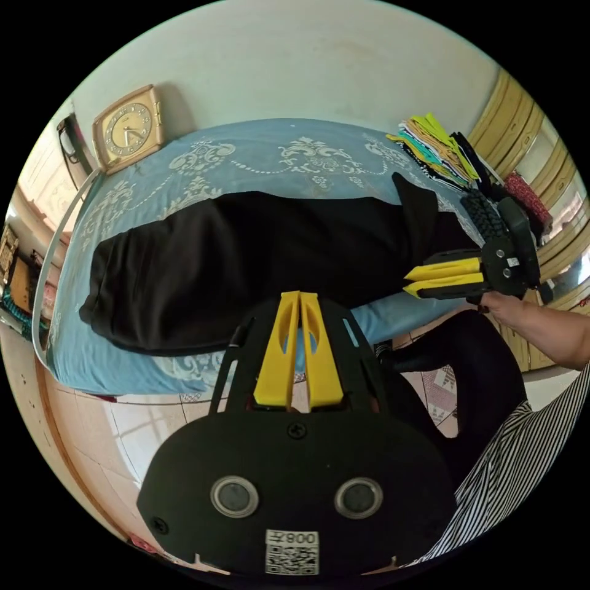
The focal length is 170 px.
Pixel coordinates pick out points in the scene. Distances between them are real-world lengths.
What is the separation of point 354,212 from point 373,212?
0.183 ft

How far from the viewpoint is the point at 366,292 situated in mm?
347

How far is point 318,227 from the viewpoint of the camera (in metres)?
0.368

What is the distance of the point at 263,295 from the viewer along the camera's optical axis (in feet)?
1.021

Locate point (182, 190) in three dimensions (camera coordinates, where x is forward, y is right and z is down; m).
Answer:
(0.425, -0.372, -0.364)

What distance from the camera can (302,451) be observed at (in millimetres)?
42

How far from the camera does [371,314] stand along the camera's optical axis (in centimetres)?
34.7

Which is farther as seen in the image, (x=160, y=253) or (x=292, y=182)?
(x=292, y=182)

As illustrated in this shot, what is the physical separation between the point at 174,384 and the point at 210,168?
2.200ft

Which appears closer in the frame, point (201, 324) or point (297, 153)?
point (201, 324)

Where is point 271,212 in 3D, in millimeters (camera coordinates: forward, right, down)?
(353, -54, -198)

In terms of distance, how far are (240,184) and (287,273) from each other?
35.3 centimetres

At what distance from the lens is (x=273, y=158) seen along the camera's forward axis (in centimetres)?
49.5

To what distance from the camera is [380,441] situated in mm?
42

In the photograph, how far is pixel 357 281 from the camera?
0.346 m

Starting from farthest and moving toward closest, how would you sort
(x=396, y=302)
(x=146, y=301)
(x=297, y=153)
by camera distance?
1. (x=297, y=153)
2. (x=396, y=302)
3. (x=146, y=301)

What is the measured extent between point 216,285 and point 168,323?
121 millimetres

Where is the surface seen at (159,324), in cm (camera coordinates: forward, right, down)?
(27.1, -26.3, 4.3)

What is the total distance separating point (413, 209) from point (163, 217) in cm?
77.5

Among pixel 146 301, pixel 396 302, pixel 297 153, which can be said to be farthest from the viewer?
pixel 297 153

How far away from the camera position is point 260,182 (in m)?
0.447

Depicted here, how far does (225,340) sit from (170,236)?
0.264m
